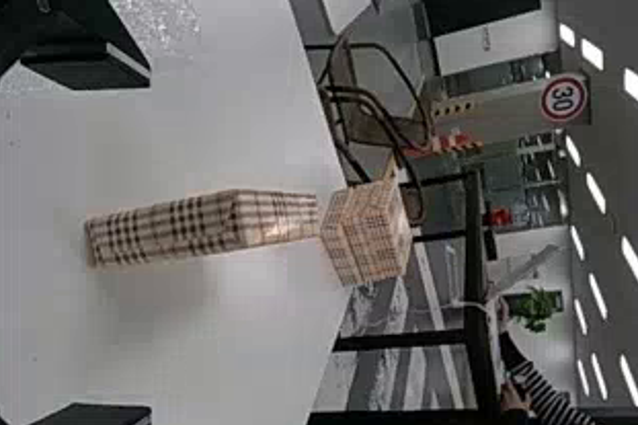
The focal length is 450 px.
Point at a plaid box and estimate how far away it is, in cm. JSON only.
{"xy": [236, 220], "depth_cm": 22.5}
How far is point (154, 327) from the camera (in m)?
0.30
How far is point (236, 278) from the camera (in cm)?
39.6
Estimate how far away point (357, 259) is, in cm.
60.8
